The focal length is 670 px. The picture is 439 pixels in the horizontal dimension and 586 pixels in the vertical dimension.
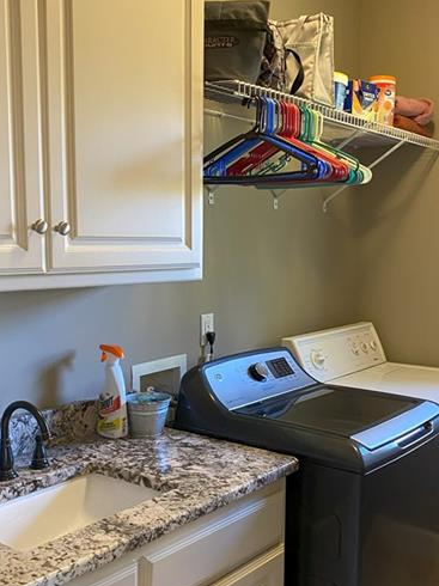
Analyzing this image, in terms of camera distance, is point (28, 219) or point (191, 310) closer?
point (28, 219)

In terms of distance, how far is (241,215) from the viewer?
97.4 inches

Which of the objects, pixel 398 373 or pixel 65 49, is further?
pixel 398 373

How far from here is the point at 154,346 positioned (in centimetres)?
217

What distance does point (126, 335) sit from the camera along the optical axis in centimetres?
207

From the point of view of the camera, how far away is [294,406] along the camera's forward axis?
2091 millimetres

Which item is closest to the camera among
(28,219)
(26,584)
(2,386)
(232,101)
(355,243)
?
(26,584)

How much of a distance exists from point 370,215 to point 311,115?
1.16 meters

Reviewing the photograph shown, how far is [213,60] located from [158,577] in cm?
136

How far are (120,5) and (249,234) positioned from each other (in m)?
1.11

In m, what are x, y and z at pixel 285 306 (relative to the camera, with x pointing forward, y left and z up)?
(2.74, -0.27, -0.06)

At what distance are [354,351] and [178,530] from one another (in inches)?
65.3

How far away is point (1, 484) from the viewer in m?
1.55

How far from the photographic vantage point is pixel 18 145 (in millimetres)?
1367

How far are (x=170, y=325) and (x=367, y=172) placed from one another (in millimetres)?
825

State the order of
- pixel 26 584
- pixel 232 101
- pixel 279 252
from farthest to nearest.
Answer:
1. pixel 279 252
2. pixel 232 101
3. pixel 26 584

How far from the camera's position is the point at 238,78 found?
6.23 feet

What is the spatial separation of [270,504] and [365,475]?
25 cm

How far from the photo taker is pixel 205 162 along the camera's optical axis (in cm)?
210

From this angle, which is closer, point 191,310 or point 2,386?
point 2,386

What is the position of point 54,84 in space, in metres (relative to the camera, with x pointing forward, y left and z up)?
(1.42, 0.34, 0.43)

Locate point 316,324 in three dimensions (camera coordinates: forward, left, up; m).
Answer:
(2.92, -0.43, -0.14)

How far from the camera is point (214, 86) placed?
1891 millimetres
